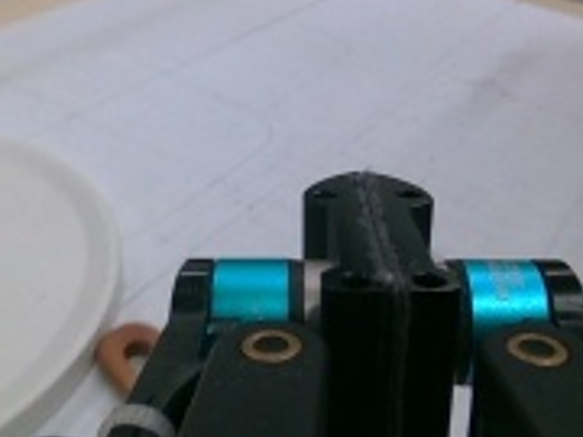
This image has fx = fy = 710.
How far into the scene is the surface at 273,409, counting from the camera?
A) 86 millimetres
B) 129 millimetres
C) 58 millimetres
D) 39 millimetres
C) 58 millimetres
How far into the scene is the surface at 458,344, counting from the camera?
A) 46 millimetres
B) 75 millimetres
B) 75 millimetres
How far into the scene is the surface at 555,244, counting from the camera?
A) 87 millimetres
B) 334 millimetres
C) 137 millimetres
D) 214 millimetres
B) 334 millimetres
How far into the scene is the surface at 490,114, counting from the camera?
A) 435 millimetres
B) 214 millimetres
C) 1805 millimetres
D) 886 millimetres
A) 435 millimetres
How far into the scene is the surface at 199,85, counting from the camera?
A) 663 millimetres
B) 432 millimetres
B) 432 millimetres
How far into the scene is the surface at 276,105, counting from the camera?
A) 829 millimetres
B) 590 millimetres
C) 420 millimetres
D) 1165 millimetres
C) 420 millimetres
480 millimetres: is the surface at 221,250 farther than that from the camera?
A) No
B) Yes
A) No
Any idea how far the surface at 490,114 is from the surface at 276,105?
A) 70 millimetres
B) 19 millimetres
C) 36 millimetres
D) 133 millimetres
D) 133 millimetres
